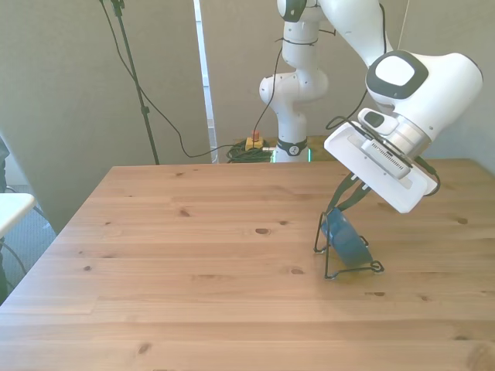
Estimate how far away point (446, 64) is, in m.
0.490
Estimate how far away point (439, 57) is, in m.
0.507
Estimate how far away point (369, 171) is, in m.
0.551
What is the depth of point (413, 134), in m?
0.500
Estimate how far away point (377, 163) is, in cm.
54.6
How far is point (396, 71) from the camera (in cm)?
52.0
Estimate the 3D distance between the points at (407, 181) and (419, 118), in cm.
10.9
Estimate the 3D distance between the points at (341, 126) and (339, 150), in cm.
4.4
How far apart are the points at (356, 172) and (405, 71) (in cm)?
18.8
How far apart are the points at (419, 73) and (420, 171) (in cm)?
16.4
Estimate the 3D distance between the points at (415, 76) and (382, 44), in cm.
21.2
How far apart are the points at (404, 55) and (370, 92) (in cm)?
7.8
